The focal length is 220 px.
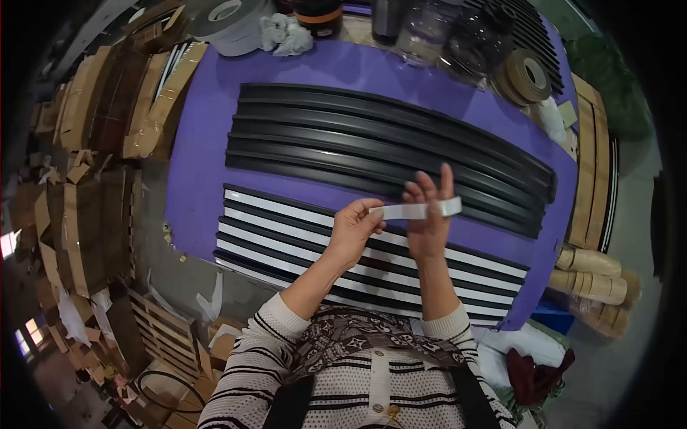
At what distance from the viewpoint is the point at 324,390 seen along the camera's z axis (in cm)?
17.4

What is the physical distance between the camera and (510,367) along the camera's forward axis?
567 millimetres

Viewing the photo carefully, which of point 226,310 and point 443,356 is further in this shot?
point 226,310

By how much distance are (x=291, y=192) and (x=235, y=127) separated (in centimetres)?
21.2

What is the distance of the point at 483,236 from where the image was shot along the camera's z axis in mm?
428

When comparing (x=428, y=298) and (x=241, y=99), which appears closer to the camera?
(x=428, y=298)

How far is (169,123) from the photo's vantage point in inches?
41.30

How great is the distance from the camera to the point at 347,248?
0.304 metres

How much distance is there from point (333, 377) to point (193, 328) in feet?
6.042

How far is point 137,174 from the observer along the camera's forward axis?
3.872 ft

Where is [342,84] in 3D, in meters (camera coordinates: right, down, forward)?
(0.020, -0.294, 0.388)

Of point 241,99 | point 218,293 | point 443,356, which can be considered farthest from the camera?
point 218,293

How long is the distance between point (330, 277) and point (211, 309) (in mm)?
1510

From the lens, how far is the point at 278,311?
1.008ft

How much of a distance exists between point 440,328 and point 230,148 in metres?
0.545

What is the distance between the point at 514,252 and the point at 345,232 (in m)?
0.464

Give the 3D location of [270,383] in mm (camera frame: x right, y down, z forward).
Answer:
(-70, 180, 196)

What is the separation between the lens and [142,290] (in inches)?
54.82

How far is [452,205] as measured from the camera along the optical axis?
280 millimetres

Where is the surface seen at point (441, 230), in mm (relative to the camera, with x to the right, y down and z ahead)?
(140, 6, 260)

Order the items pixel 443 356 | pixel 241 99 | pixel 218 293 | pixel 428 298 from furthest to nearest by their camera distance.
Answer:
pixel 218 293, pixel 241 99, pixel 428 298, pixel 443 356

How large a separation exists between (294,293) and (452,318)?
0.833 feet
